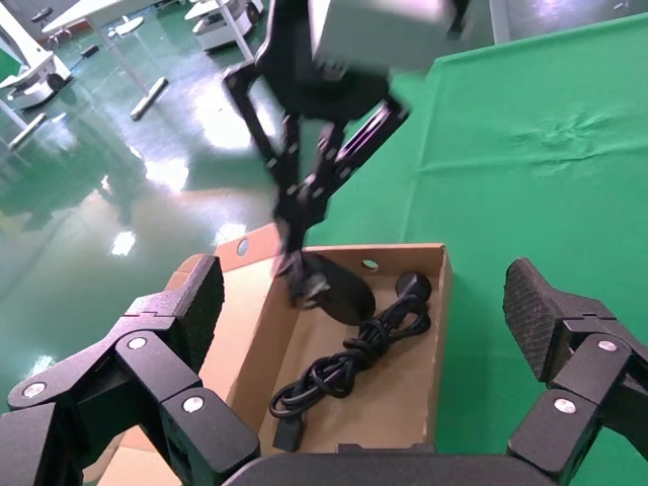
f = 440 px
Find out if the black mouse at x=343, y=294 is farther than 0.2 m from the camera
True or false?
True.
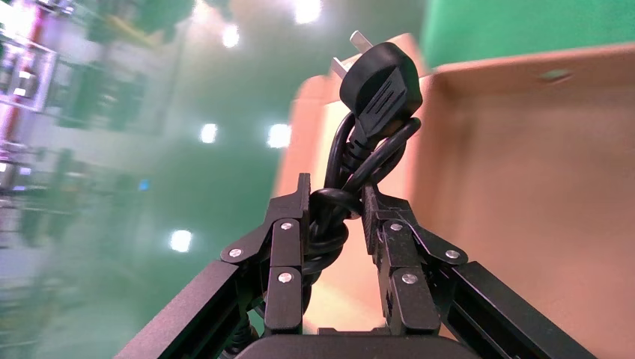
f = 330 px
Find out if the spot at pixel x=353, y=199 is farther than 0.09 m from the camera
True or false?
True.
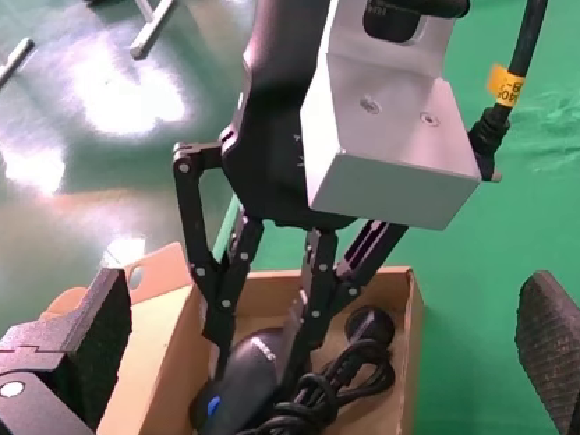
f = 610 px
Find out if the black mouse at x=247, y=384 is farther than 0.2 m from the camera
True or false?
True.
